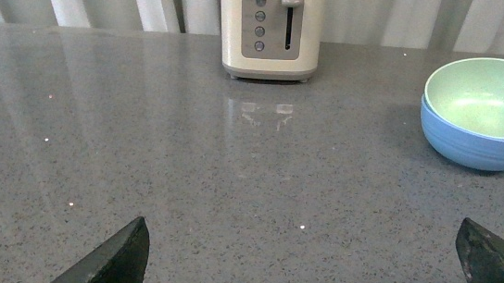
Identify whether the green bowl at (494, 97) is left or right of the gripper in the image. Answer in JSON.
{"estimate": "right"}

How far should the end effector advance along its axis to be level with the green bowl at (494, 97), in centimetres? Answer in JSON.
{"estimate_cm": 33.5}

